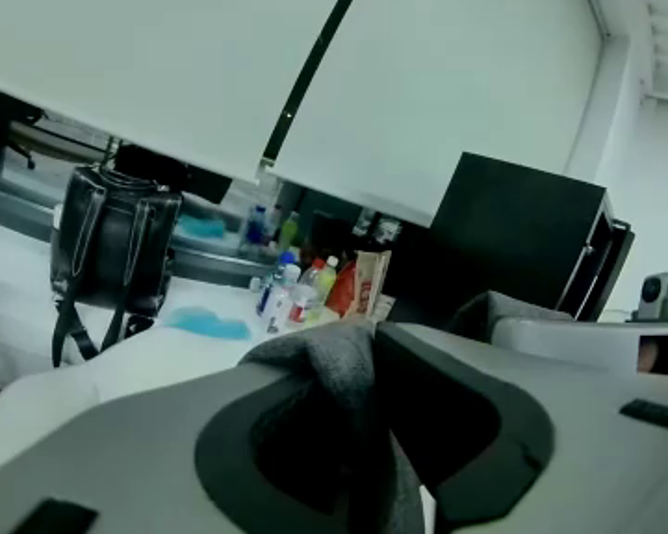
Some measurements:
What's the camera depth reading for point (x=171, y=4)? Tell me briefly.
Around 37.9 centimetres.

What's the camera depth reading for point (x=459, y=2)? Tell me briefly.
Around 57.3 centimetres.

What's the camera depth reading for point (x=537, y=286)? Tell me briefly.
Around 44.9 centimetres.

